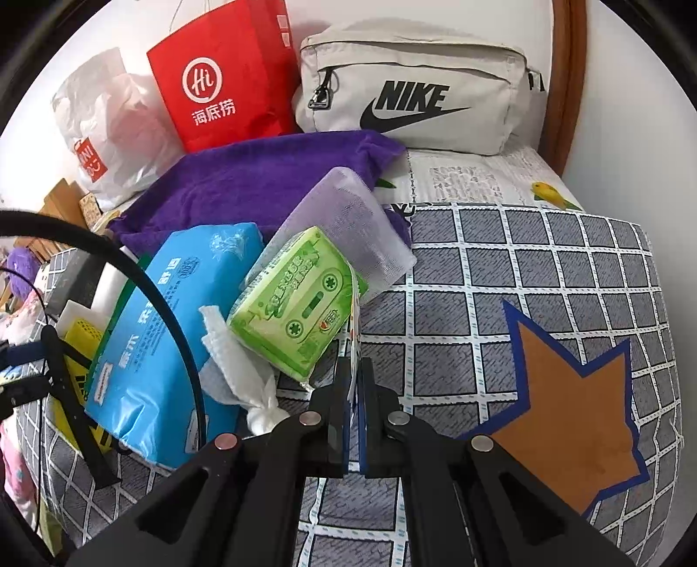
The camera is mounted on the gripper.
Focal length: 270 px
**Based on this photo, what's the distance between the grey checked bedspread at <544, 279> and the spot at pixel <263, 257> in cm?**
~20.5 centimetres

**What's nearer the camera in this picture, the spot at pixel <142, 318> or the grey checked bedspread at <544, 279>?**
the spot at pixel <142, 318>

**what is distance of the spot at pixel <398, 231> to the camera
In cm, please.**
~20.2 centimetres

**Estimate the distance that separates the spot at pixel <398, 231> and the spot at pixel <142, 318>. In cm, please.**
~18.9 centimetres

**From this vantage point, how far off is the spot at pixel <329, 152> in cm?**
~30.2 centimetres

